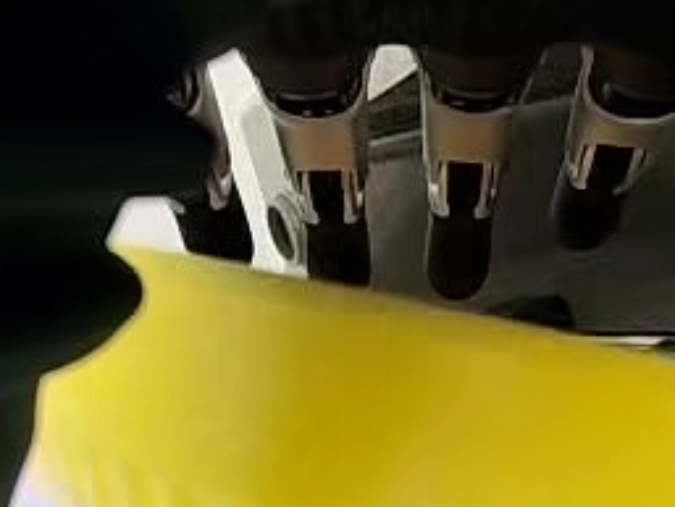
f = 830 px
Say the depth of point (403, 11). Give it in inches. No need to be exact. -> 4
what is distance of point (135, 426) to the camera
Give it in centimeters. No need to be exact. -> 11
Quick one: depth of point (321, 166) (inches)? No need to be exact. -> 6
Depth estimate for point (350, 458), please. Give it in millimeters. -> 92
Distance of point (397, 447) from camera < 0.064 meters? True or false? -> False
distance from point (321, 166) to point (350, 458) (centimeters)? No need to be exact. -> 8
